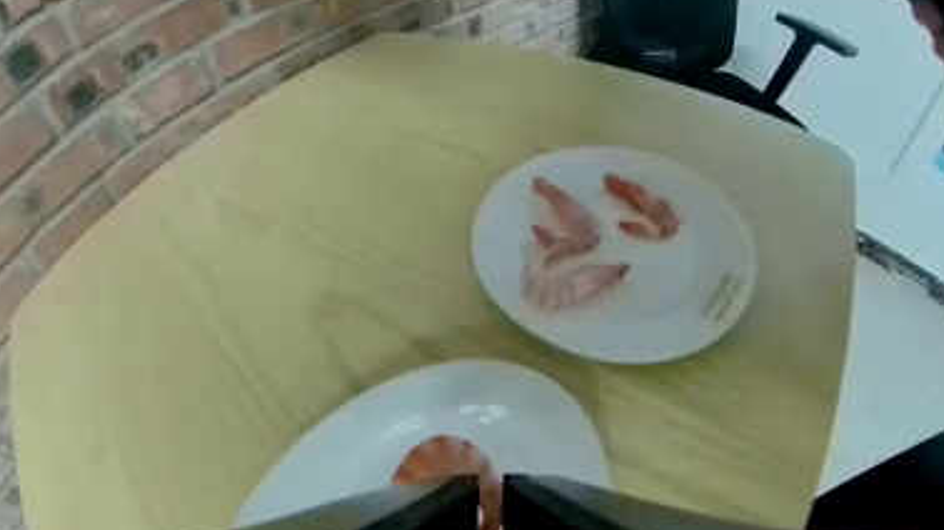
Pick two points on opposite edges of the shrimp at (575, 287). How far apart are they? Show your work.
Real size ≈ 4.7 cm
Endpoints: (523, 287), (615, 287)
Size in pixels = 615 - 523 = 92 px
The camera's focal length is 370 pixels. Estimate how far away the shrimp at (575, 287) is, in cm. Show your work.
Depth = focal length * real size / size in pixels = 370 * 4.7 / 92 = 18.9 cm
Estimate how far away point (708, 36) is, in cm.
87.5
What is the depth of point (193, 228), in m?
0.266
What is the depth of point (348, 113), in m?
0.338
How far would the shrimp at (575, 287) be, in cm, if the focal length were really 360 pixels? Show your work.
Depth = focal length * real size / size in pixels = 360 * 4.7 / 92 = 18.4 cm
